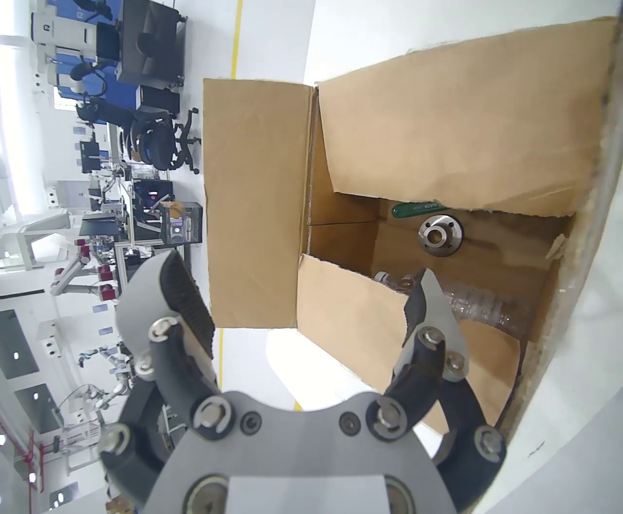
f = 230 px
Between pixel (509, 98) and pixel (121, 52), the lens is nearest to pixel (509, 98).
The picture puts pixel (259, 19) at a depth of 1.53 m.
Comparing pixel (303, 171) with pixel (64, 256), the nearer to the camera is pixel (303, 171).
Between pixel (507, 198) and pixel (72, 298), the more distant from the lens is pixel (72, 298).
In the real scene, pixel (72, 298) and pixel (303, 171) are separated by 6.77 m, point to point.
